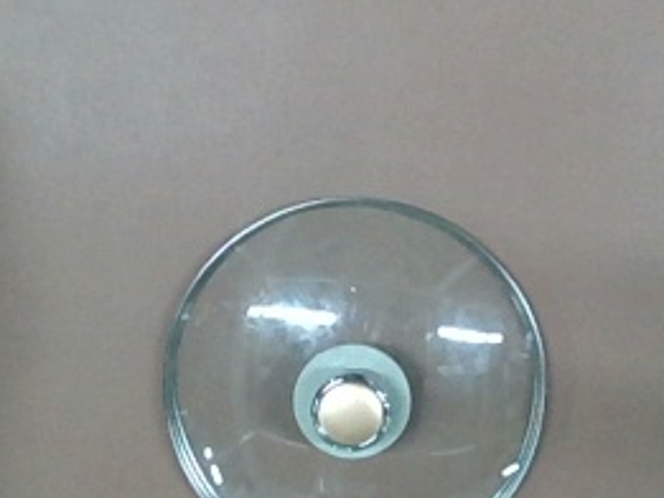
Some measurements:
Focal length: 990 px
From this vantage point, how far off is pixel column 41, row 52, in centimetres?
61.8
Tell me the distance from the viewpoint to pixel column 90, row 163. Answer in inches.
24.6
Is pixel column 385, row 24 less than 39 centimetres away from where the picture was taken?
No
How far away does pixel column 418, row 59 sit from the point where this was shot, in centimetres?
60.6
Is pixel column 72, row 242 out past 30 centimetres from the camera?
Yes
